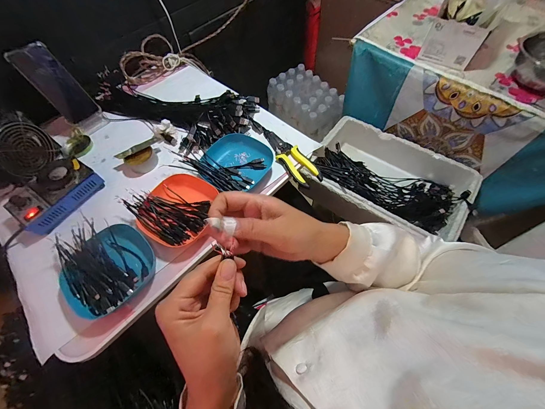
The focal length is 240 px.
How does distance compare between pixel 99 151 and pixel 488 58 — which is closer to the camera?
pixel 99 151

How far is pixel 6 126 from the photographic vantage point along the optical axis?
465 mm

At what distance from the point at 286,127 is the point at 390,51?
15.07 inches

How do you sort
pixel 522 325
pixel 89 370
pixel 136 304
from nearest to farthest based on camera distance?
pixel 522 325 → pixel 136 304 → pixel 89 370

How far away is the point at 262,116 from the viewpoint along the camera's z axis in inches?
23.26

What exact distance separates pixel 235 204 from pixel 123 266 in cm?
28.8

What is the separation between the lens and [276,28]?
100.1 centimetres

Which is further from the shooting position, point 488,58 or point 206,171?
point 488,58

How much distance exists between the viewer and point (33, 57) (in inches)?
20.51

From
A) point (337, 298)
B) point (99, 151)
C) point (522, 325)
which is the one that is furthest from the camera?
point (99, 151)

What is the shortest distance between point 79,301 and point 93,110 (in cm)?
48.0

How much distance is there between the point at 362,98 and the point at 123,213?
29.51 inches

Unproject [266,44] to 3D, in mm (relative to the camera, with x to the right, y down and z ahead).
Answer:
(-27, -681, 1024)

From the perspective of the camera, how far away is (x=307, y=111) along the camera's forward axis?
101.1 centimetres

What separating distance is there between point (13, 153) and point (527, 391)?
2.568 ft

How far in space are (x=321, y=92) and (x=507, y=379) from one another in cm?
106.5

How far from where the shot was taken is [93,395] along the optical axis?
42.7 centimetres

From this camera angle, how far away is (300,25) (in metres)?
1.05

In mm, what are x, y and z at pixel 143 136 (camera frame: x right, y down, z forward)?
(-321, -168, 599)

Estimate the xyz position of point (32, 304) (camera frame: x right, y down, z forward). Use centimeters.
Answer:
(-40.9, 17.1, 40.9)

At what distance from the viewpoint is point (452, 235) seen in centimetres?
57.8

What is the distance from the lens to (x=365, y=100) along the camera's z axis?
772 mm

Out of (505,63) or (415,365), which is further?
(505,63)
